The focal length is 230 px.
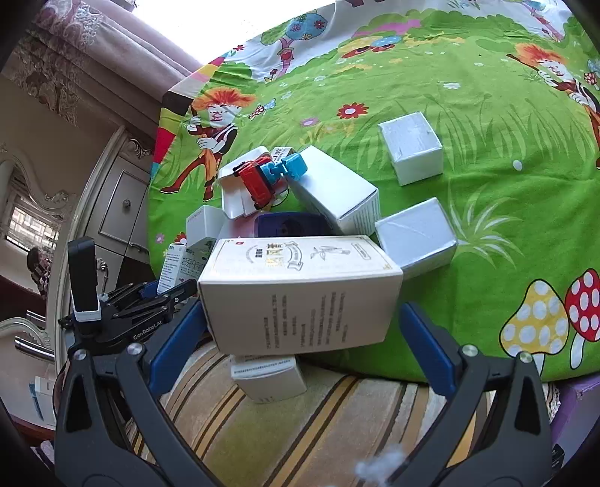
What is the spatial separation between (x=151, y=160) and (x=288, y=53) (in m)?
0.539

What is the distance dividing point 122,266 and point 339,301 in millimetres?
709

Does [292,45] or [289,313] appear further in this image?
[292,45]

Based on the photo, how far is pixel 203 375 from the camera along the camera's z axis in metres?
0.151

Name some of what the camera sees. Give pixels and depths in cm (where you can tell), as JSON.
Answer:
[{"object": "small white box", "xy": [267, 378], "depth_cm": 10.9}, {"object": "red toy car", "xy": [257, 182], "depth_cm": 17.1}, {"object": "blue toy", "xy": [284, 169]}, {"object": "long cream carton", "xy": [300, 292], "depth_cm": 10.1}]

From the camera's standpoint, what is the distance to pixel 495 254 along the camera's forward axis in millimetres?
119

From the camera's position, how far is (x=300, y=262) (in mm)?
113

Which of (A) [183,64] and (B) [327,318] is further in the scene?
(A) [183,64]

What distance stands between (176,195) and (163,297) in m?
0.202

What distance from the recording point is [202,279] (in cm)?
9.5

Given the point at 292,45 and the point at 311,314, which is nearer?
the point at 311,314

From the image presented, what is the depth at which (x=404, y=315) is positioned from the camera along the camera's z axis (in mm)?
100

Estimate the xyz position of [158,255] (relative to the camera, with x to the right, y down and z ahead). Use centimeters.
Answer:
(-22.4, 3.5, 30.4)

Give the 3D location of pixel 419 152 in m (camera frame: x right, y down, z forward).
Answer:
(0.082, -0.057, 0.142)

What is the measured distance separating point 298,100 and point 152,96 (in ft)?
1.505

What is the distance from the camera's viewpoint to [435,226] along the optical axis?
4.54 inches

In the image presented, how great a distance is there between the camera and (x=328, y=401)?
0.386ft

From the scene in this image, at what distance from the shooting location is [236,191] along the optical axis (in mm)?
220
